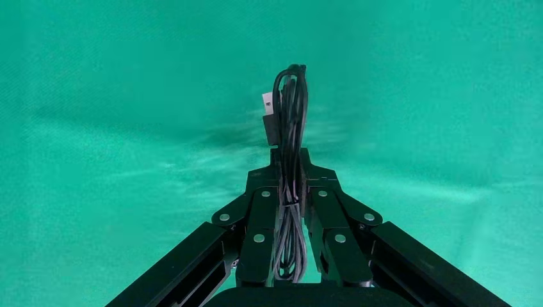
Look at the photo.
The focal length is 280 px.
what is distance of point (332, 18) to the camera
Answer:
177 mm.
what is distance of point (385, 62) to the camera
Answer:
187 mm.
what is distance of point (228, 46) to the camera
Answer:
173 mm.
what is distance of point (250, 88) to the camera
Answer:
181 mm.
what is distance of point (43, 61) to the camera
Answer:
162 mm.
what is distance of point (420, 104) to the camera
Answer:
198 mm.
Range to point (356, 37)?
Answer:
181 mm.
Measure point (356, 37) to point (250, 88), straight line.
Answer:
77 mm.
